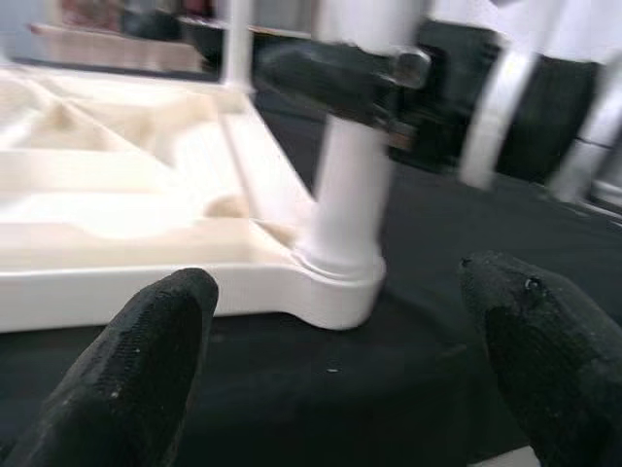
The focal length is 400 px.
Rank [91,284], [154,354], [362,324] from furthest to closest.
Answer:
1. [362,324]
2. [91,284]
3. [154,354]

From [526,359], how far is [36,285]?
17.2 centimetres

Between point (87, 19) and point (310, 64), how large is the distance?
4.090 ft

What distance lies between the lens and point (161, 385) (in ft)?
0.22

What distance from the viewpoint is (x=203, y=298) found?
90 millimetres

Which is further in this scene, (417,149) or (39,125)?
(39,125)

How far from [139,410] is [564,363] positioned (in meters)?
0.07

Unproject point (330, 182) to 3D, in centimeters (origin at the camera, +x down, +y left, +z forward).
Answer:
(-2.3, -0.8, 17.7)

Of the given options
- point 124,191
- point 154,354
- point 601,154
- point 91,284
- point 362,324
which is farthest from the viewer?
point 124,191

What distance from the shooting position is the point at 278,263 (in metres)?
0.20

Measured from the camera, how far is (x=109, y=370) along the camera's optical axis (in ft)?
0.20

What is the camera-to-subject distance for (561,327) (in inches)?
2.64

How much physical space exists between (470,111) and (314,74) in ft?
0.18

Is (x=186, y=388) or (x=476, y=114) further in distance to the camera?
(x=476, y=114)

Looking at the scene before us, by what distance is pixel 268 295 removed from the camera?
7.64 inches

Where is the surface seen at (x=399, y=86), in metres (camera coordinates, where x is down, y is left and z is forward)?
(-0.051, -0.029, 0.137)

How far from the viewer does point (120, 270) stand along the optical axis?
16.7 cm

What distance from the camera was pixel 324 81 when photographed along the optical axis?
0.14 meters

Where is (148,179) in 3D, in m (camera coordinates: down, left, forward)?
(-0.037, 0.110, 0.267)

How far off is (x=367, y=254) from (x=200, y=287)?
11.6cm

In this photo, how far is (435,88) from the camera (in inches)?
5.52

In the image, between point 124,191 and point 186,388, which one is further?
point 124,191

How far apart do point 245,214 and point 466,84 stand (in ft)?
0.44
